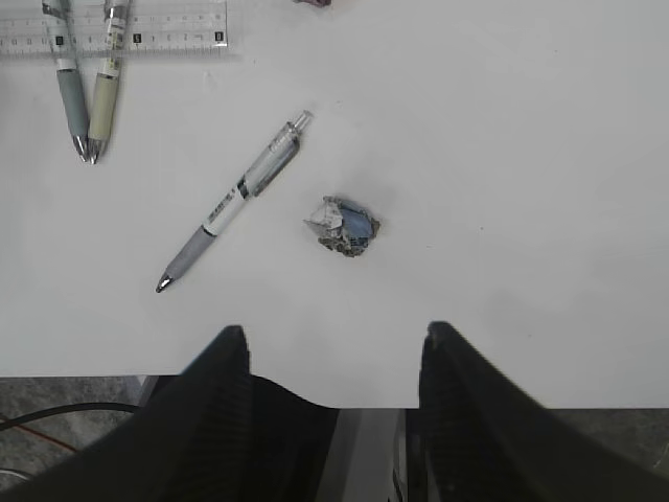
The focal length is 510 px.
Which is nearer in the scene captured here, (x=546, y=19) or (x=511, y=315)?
(x=546, y=19)

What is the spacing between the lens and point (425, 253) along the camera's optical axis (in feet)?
1.01

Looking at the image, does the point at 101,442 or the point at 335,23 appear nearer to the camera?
the point at 101,442

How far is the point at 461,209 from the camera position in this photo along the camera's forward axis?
0.30 metres

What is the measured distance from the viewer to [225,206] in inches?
12.30

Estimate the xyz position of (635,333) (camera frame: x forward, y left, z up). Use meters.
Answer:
(0.297, -0.172, -0.059)

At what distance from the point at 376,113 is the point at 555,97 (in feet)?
0.32

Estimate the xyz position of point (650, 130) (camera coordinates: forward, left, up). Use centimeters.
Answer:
(27.8, -16.9, 5.4)

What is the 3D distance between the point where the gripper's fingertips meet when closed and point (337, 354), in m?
0.21

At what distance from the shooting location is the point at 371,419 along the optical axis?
0.83m

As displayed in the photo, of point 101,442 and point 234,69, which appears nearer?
point 101,442

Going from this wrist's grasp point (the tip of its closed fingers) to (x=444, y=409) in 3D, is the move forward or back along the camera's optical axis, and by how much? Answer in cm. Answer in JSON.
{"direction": "back", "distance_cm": 2.2}

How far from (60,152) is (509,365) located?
1.027 ft

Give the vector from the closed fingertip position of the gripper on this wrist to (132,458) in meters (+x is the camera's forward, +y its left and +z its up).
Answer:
(-0.052, 0.026, -0.005)

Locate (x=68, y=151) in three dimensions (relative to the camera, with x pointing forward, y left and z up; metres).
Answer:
(0.333, 0.172, 0.051)

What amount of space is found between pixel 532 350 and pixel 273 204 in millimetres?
180

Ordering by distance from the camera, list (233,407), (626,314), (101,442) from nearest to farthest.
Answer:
(101,442), (233,407), (626,314)

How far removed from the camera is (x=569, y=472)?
2.54 inches

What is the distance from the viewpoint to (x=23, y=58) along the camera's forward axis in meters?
0.33

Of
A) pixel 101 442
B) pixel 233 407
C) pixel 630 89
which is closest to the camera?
pixel 101 442

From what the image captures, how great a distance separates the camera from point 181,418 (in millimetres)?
79

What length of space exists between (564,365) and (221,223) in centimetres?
22.4

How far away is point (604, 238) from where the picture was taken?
0.29 meters

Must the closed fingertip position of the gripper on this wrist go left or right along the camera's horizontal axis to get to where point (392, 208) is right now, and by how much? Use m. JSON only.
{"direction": "right", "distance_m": 0.035}

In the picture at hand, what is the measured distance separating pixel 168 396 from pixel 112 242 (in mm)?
281

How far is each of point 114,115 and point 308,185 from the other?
130 millimetres

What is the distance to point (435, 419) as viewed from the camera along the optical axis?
10.6 cm
